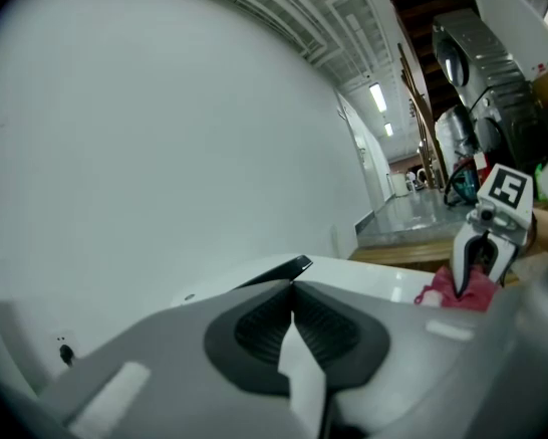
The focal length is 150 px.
When the spot at pixel 168,305 and the spot at pixel 220,148 are compared by distance to the camera, the closer is the spot at pixel 168,305.
The vector from the spot at pixel 168,305 to the spot at pixel 354,243 has a length of 122.4 cm.
The spot at pixel 209,88 is at a depth of 47.0 cm.
Depth-wise, of the spot at pixel 405,287 and the spot at pixel 335,153, the nearer is the spot at pixel 405,287.
Measured from the camera, the spot at pixel 157,291 is 31.8 cm away.
The estimated depth of the spot at pixel 354,243 from the camera is 112.9 cm.
distance from the spot at pixel 220,148 to the spot at pixel 335,153 is roughly 104.8 cm
